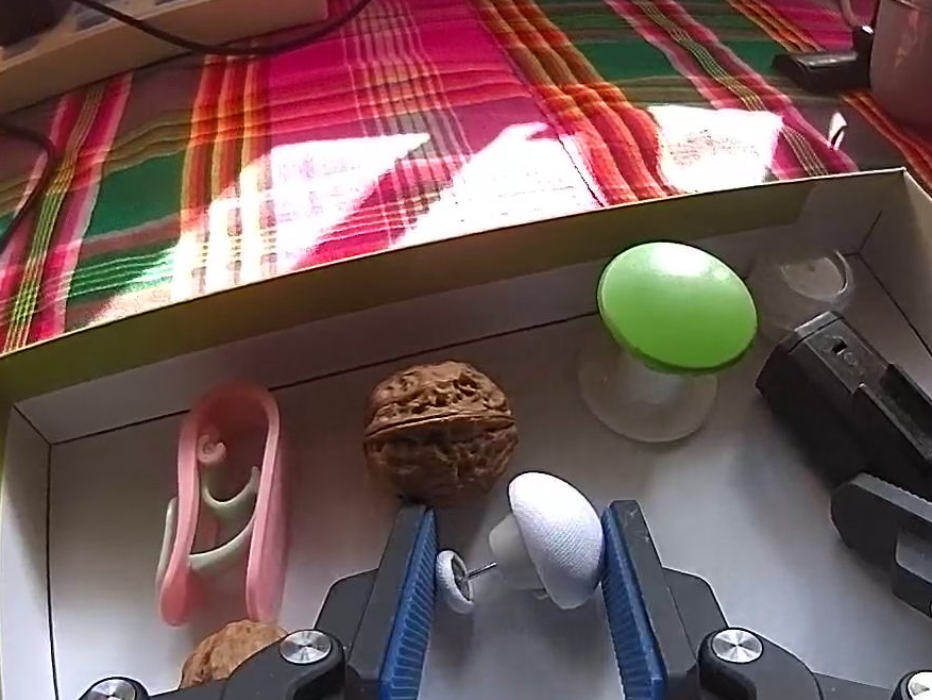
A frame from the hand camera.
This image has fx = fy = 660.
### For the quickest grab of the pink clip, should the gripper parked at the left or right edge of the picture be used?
Left

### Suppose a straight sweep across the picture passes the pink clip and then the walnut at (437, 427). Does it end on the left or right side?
Right

